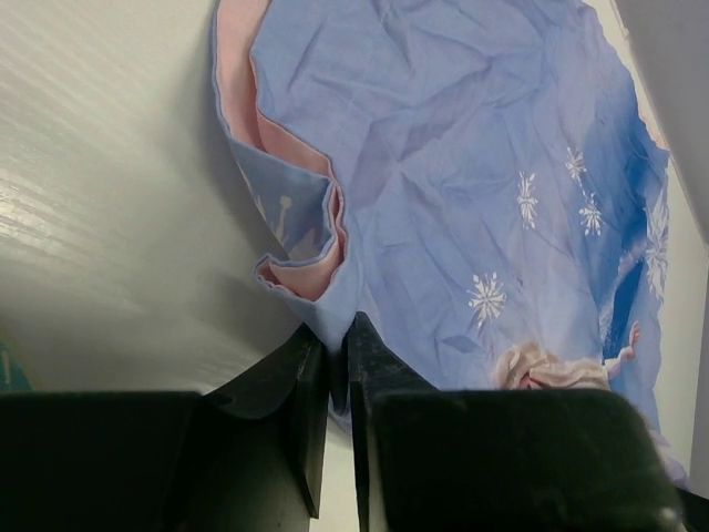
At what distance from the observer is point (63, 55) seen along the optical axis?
0.396 feet

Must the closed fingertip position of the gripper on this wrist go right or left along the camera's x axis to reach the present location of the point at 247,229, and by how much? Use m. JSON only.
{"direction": "left", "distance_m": 0.034}

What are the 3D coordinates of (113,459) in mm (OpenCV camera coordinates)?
(-18, 14, 32)

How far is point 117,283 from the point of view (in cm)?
12.8

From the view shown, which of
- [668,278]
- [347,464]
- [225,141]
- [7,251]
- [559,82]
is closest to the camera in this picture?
[7,251]

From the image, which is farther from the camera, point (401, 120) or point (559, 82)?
point (559, 82)

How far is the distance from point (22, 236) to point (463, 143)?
0.207 m

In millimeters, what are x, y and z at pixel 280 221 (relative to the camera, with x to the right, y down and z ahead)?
(-26, -17, 145)

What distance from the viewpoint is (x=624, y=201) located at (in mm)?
426

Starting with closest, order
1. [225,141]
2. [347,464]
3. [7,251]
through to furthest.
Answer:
[7,251]
[225,141]
[347,464]

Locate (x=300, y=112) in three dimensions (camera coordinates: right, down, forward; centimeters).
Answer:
(-2.2, -6.3, 17.0)

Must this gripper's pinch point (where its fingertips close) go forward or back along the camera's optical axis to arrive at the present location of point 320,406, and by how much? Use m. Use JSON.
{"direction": "back", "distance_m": 0.028}

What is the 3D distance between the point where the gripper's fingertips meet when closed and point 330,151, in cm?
7.3

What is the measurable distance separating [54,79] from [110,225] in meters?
0.042

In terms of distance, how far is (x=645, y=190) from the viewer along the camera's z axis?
469mm

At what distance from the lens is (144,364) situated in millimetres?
133

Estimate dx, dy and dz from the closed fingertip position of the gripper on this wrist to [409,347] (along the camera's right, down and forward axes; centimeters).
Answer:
(3.1, 2.0, 6.2)

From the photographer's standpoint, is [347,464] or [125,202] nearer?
[125,202]

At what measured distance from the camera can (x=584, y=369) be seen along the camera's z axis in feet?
1.145

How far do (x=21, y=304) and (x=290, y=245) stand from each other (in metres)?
0.076

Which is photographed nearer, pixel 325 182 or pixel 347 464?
pixel 325 182

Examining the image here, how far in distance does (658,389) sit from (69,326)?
0.623 meters

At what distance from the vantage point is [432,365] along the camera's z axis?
22.3cm

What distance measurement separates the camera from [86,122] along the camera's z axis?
0.124 m

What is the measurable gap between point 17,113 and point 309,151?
3.43 inches

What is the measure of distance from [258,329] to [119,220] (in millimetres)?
60

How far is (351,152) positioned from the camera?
0.618ft
